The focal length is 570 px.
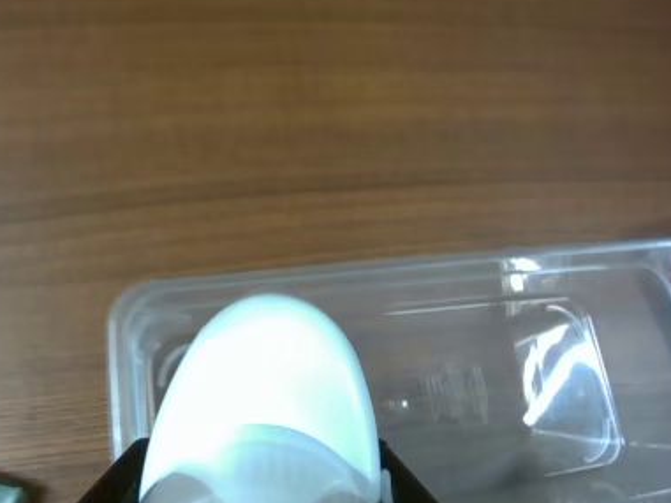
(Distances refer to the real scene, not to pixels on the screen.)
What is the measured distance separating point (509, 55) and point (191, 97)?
24.7 cm

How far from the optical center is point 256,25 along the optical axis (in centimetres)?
41.0

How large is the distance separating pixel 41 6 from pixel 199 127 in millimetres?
141

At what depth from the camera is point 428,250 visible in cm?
39.0

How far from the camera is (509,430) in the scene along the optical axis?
36.6cm

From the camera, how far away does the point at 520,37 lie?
46.8cm

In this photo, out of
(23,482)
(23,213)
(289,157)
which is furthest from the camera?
(289,157)

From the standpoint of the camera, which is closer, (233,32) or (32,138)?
(32,138)

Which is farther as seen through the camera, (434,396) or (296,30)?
(296,30)

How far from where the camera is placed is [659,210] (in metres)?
0.450

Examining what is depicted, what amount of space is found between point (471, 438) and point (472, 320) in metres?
0.074

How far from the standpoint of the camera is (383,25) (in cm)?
43.8

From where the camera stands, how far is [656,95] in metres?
0.485

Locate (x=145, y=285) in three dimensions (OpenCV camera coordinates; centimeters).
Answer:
(-11.5, 2.1, 33.3)

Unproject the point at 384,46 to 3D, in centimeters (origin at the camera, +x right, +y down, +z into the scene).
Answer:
(3.5, -15.1, 43.3)

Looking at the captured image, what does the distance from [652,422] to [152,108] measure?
386 mm

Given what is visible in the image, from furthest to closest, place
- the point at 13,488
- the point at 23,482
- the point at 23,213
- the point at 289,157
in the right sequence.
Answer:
the point at 289,157, the point at 23,213, the point at 23,482, the point at 13,488

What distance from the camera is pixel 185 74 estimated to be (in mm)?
384

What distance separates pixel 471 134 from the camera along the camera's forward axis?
427 millimetres

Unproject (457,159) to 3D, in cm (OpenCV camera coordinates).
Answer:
(8.4, -6.5, 41.8)

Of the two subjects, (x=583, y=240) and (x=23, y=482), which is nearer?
(x=23, y=482)

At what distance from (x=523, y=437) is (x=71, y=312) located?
0.285 m

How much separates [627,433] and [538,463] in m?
0.067
